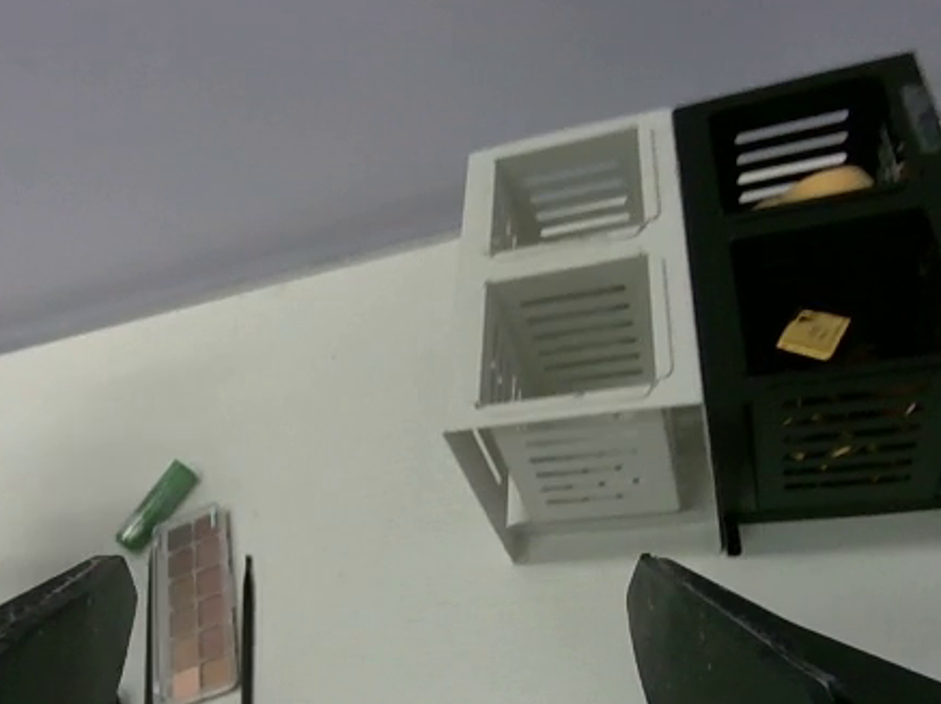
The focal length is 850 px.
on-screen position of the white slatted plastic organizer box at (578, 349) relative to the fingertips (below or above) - Above
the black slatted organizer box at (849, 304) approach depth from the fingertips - 21.5 cm
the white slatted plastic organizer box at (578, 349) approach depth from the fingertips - 24.4 cm
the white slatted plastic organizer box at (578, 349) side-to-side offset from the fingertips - 10.2 cm right
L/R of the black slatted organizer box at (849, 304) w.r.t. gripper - Right
